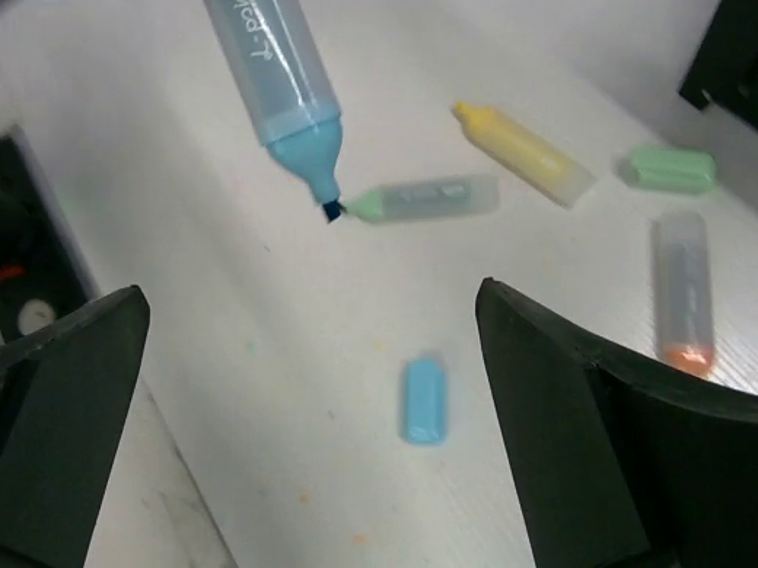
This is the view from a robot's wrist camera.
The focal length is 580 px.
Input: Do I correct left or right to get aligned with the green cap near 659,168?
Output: Right
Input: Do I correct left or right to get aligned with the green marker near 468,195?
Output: Right
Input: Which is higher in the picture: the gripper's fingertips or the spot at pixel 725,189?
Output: The spot at pixel 725,189
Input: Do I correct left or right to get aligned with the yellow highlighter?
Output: Right
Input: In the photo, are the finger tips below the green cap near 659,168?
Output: Yes
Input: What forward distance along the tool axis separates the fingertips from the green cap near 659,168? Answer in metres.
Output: About 0.149 m
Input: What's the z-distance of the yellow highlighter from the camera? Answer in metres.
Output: About 0.361 m
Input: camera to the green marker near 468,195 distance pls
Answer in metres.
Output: About 0.355 m
